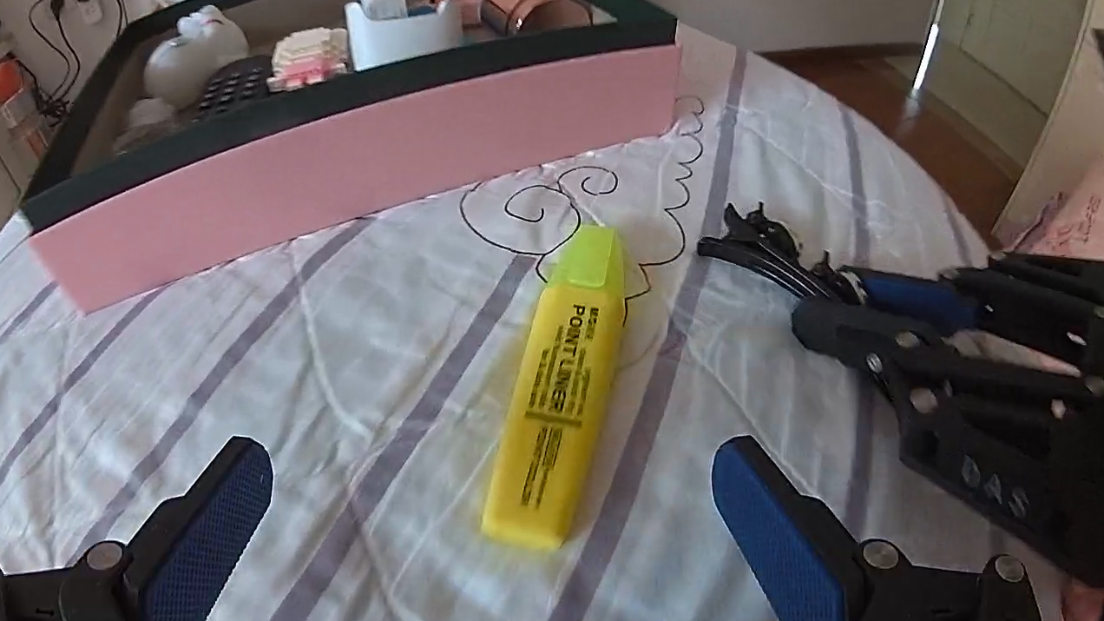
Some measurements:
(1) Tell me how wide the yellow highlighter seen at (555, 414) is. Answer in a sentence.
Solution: A grasp on the yellow highlighter seen at (555, 414) requires a jaw opening of about 2.4 cm.
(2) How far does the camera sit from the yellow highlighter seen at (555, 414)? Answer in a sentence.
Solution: The distance from the camera to the yellow highlighter seen at (555, 414) is 13.4 cm.
